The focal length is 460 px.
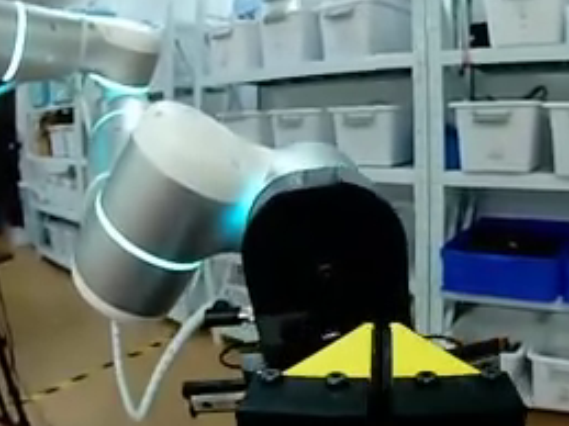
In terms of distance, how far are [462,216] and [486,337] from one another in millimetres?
526

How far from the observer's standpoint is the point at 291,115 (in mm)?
1939

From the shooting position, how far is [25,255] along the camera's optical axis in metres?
4.256

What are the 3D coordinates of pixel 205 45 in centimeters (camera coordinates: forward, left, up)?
(219.6, 42.0, 81.9)

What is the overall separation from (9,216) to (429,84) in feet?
15.885

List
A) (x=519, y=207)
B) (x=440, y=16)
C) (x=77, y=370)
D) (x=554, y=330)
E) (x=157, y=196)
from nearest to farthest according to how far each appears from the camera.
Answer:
(x=157, y=196) → (x=440, y=16) → (x=554, y=330) → (x=519, y=207) → (x=77, y=370)

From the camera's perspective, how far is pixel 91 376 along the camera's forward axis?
6.818ft

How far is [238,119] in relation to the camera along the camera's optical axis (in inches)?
83.49

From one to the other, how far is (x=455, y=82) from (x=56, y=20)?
1.473 m

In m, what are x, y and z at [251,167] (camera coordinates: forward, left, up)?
(0.344, 0.025, 0.033)

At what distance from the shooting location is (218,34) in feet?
6.824

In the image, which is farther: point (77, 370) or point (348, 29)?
point (77, 370)

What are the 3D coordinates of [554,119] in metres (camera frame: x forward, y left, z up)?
(1.172, -0.785, 0.266)

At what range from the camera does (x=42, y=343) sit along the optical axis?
2.393 metres

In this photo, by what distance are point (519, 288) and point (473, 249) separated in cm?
29.2

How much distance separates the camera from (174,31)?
7.499ft

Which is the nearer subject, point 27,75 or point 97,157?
point 97,157

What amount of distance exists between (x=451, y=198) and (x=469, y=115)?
0.386m

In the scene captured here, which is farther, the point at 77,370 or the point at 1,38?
the point at 77,370

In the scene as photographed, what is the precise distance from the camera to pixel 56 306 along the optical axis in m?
2.957

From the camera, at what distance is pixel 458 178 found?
1.469m

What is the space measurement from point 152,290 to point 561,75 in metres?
1.814

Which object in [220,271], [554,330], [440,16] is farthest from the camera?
[220,271]
